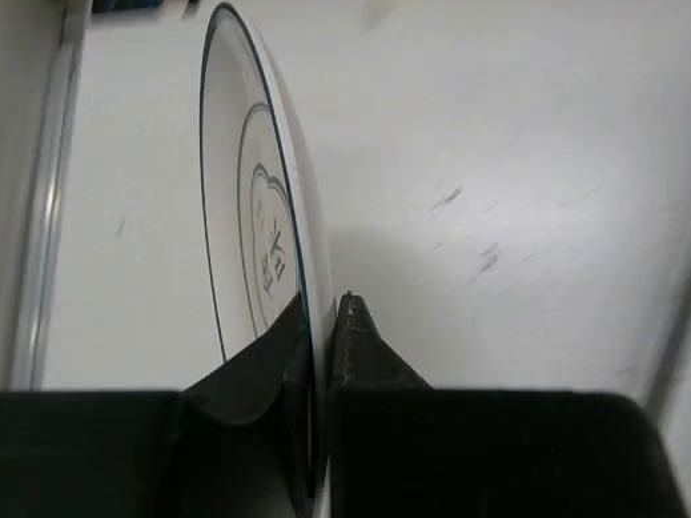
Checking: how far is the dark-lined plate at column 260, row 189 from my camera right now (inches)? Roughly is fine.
7
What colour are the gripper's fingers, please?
Black
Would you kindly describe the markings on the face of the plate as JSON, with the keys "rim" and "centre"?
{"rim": "dark line around the edge", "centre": "curved dark outlines with dark lettering inside"}
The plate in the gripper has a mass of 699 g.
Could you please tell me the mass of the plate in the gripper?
The plate has a mass of 699 g.
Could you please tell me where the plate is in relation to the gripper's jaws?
Held between the jaws
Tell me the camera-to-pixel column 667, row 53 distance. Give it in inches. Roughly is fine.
13
